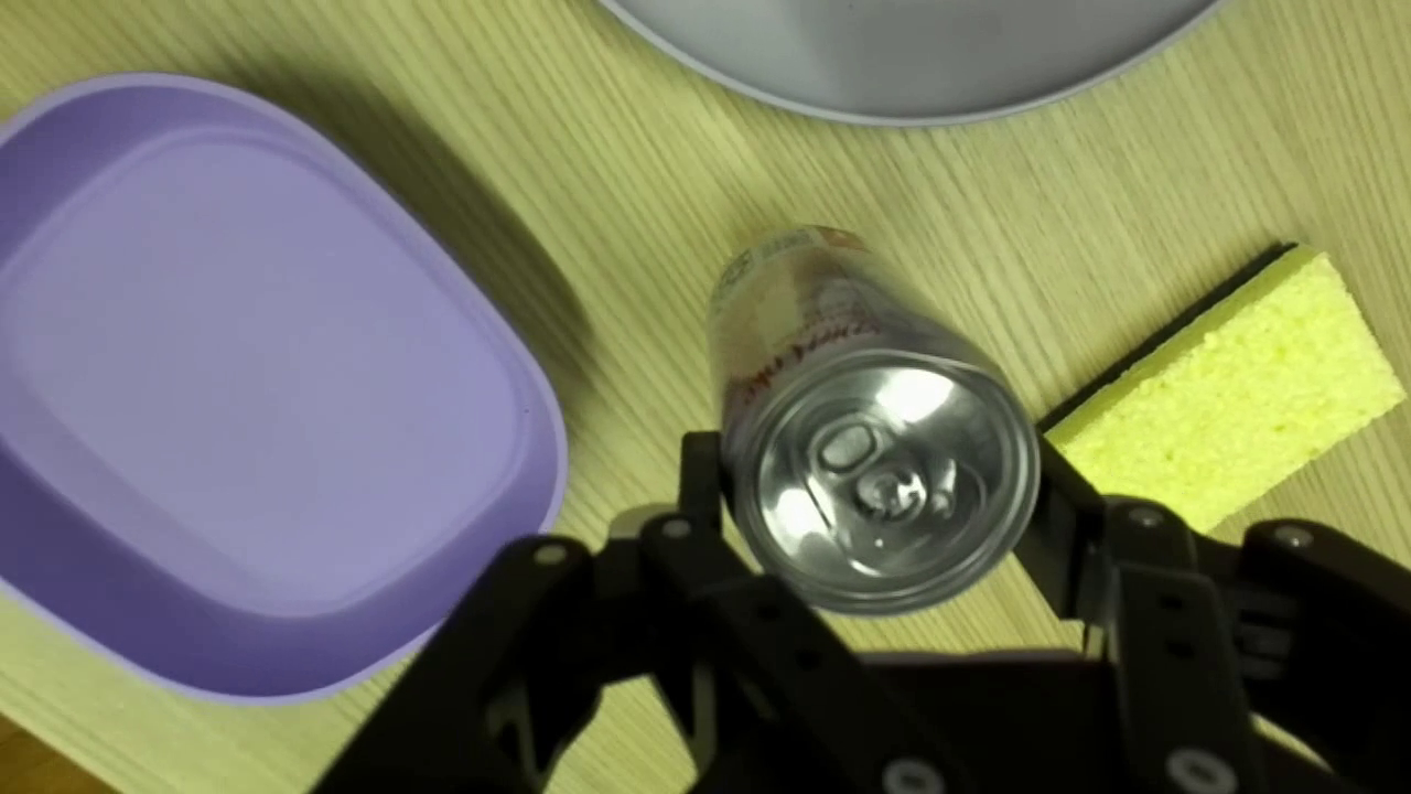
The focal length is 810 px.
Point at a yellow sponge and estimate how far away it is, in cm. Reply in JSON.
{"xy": [1224, 398], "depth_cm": 27.6}
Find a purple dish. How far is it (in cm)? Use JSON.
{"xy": [255, 364], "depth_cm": 26.1}
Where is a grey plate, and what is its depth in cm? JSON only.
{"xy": [915, 55], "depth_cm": 23.4}
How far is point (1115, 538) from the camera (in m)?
0.120
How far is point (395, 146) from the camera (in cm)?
24.4
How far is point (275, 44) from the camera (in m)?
0.231
